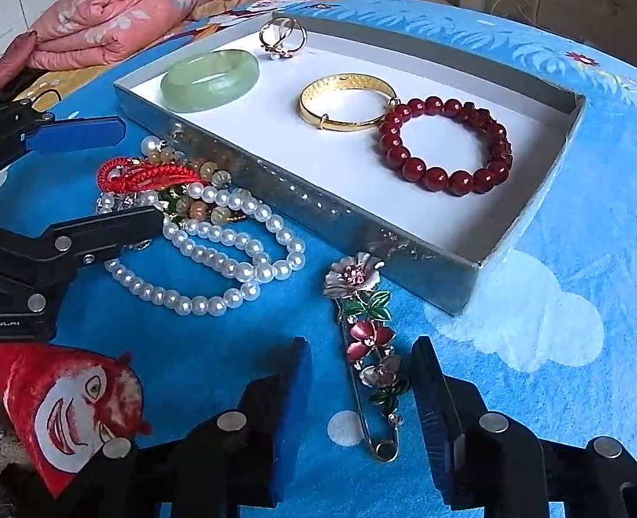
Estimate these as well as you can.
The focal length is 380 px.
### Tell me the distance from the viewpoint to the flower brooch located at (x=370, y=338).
128 mm

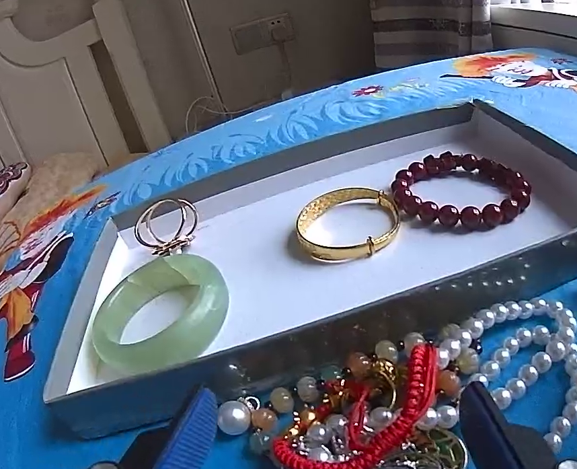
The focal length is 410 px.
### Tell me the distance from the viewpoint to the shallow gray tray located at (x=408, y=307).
148 mm

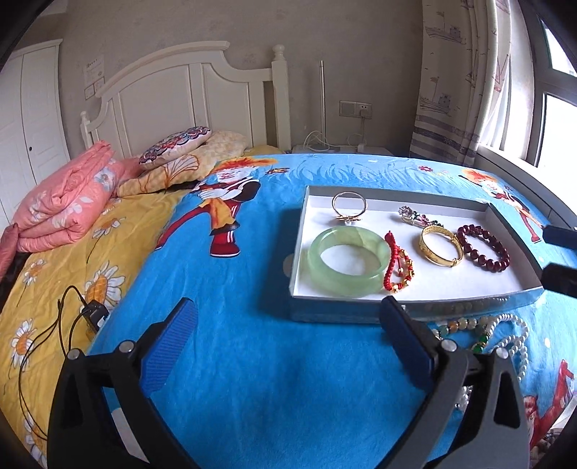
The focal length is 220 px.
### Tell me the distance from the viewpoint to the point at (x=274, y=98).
950 mm

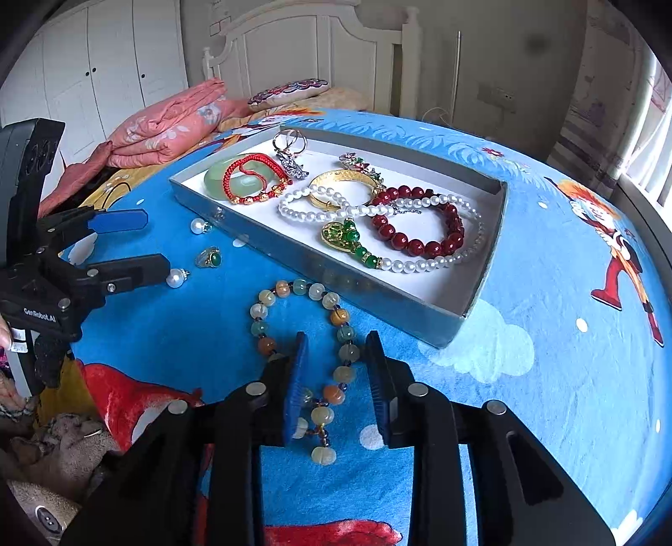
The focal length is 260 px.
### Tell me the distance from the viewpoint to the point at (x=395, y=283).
155 mm

